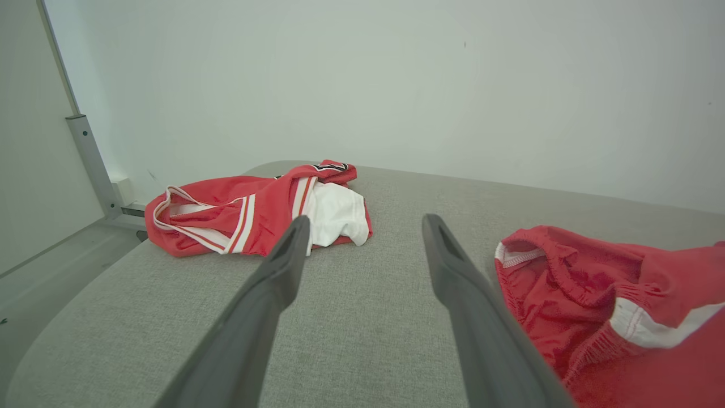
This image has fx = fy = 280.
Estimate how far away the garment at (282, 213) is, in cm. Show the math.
Actual span ≈ 25.0 cm
Opposite edges: (149, 235), (363, 200)
Span in pixels = √((363 - 149)² + (235 - 200)²) = 217 px
Depth = focal length × actual span / span in pixels = 280 × 25.0 / 217 = 32.3 cm
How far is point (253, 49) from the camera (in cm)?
64.3
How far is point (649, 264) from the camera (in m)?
0.236
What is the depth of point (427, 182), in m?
0.472
